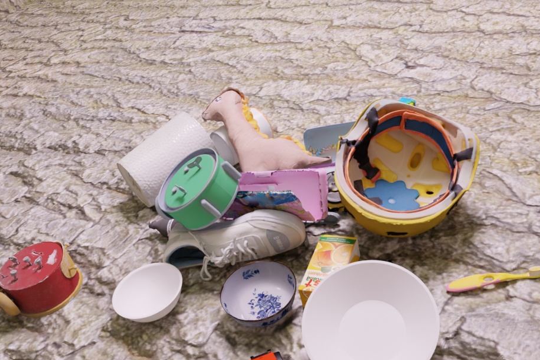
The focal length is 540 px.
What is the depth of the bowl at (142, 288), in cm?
84.0
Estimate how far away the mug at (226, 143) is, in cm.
111.5
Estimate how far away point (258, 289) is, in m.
0.77
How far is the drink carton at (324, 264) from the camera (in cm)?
80.7
